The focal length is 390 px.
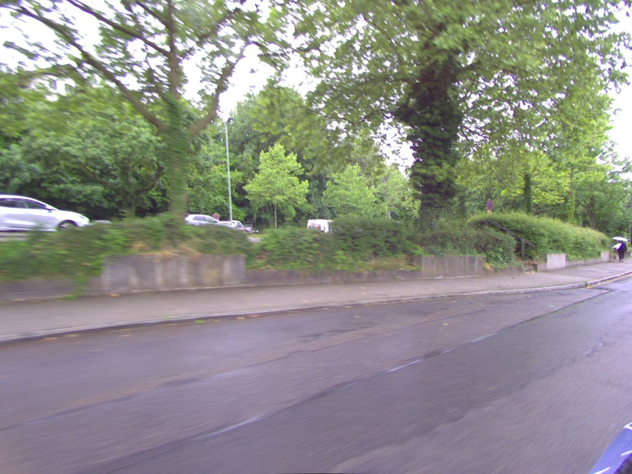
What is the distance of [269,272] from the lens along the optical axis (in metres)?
9.82

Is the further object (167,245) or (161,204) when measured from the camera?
(161,204)

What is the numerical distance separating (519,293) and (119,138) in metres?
26.6

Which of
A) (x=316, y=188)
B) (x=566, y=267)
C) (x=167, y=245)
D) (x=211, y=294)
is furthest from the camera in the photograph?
(x=316, y=188)

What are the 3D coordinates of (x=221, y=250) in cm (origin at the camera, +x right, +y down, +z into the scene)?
(-222, 29, 928)

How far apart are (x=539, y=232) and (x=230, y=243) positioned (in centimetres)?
1360

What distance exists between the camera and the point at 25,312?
250 inches

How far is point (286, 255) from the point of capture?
34.1 feet

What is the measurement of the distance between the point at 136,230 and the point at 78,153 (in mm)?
27550

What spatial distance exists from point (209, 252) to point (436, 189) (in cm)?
776

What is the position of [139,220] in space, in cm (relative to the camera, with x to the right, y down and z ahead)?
(-406, -38, 909)

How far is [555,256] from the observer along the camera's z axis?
17.6m

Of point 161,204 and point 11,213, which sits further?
point 161,204

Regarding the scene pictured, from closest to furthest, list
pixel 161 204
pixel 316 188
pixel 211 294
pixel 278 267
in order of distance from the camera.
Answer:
pixel 211 294, pixel 278 267, pixel 161 204, pixel 316 188

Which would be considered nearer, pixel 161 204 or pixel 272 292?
pixel 272 292

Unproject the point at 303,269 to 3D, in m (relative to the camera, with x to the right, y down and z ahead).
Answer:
(-0.32, 0.83, 10.23)

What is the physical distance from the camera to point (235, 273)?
9.36 metres

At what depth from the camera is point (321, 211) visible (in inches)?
2593

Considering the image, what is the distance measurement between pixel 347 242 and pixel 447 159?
4.17m

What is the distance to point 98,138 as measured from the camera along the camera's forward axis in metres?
27.0

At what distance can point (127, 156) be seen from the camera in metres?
28.8

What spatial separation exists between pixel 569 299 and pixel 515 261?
17.7 feet

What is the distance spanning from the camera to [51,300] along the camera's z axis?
716 cm
